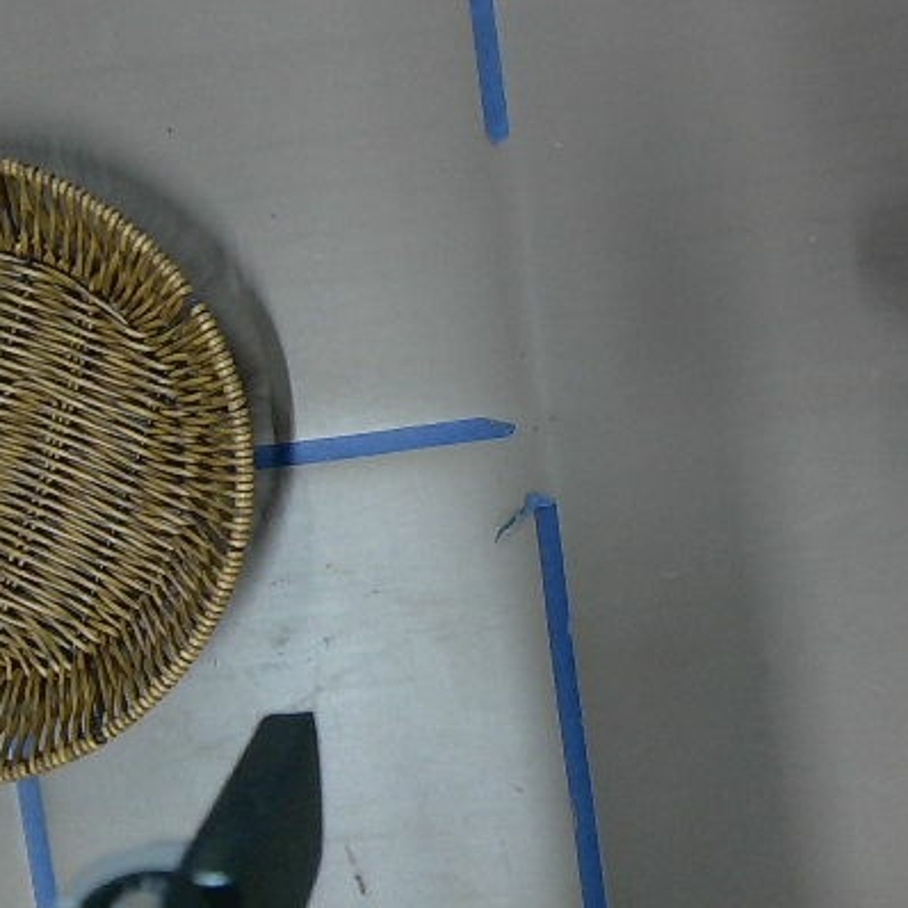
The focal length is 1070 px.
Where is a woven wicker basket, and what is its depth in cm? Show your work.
Position in the image: (7, 352)
Edges: (25, 167), (25, 774)
Span in pixels = 774 - 167 = 607 px
Real span ≈ 23.7 cm
Distance from the camera = focal length · real span / span in pixels = 1070 · 23.7 / 607 = 41.8 cm
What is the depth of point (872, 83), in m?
0.45
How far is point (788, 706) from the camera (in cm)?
46.9
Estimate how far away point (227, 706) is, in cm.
46.1
